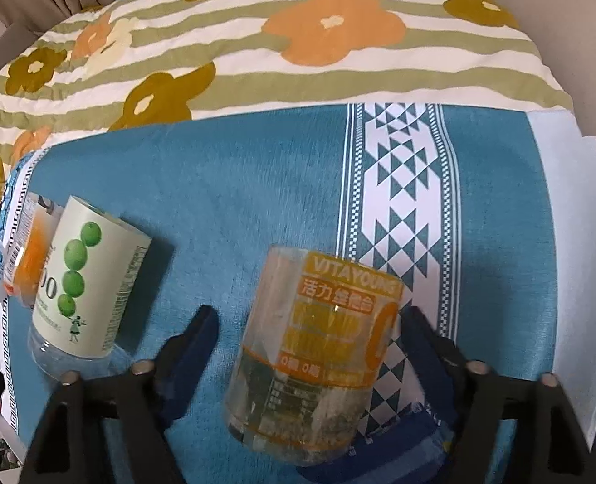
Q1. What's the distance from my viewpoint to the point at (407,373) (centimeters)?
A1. 12.8 centimeters

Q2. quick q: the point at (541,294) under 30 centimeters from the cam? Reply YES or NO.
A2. YES

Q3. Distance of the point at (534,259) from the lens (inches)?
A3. 4.9 inches

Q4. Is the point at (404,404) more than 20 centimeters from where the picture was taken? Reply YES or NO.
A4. NO

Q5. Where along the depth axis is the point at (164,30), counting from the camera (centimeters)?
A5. 50.8 centimeters

